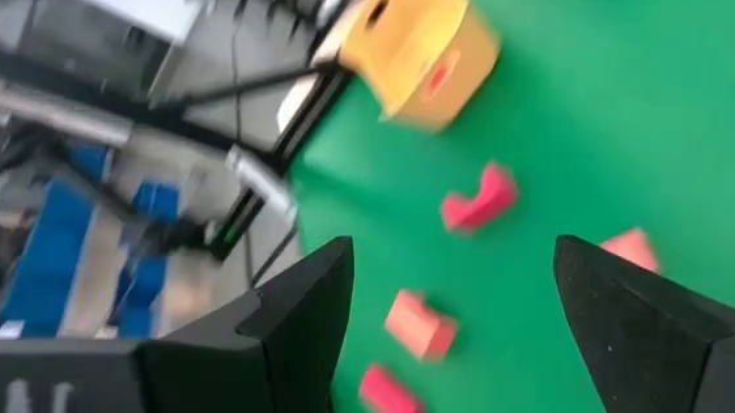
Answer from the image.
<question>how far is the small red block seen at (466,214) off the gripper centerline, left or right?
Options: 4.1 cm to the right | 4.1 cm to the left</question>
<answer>4.1 cm to the right</answer>
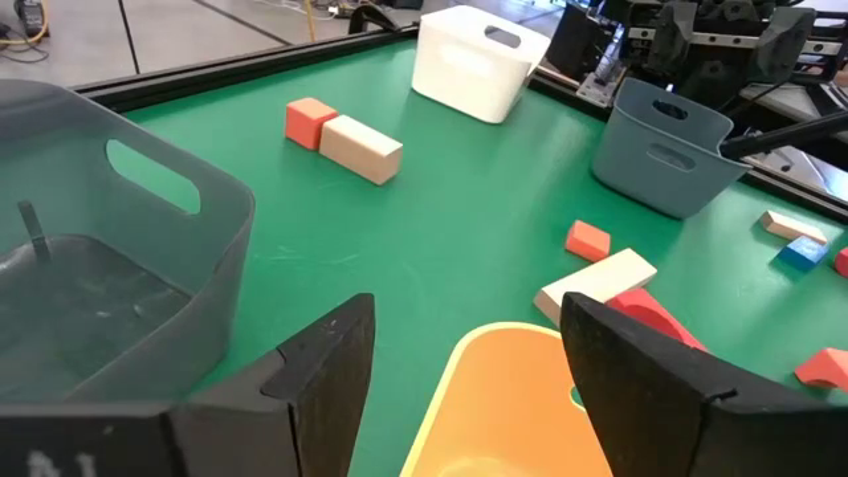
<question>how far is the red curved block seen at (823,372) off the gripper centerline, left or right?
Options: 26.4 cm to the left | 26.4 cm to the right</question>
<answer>26.4 cm to the right</answer>
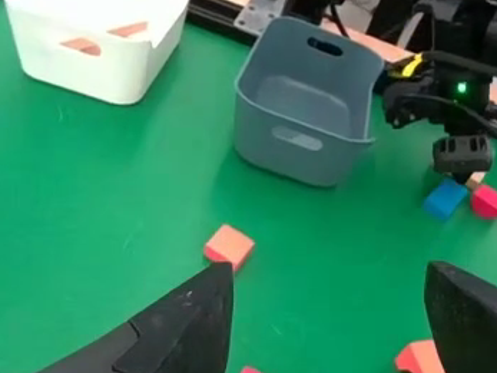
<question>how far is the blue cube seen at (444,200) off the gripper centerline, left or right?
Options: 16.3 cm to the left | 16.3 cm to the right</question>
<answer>16.3 cm to the right</answer>
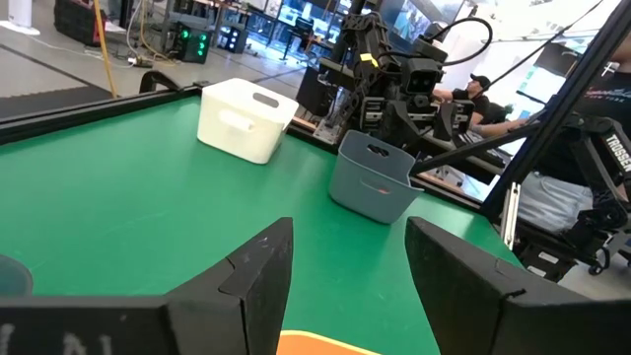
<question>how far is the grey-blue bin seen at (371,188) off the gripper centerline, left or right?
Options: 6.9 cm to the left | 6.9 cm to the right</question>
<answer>6.9 cm to the right</answer>
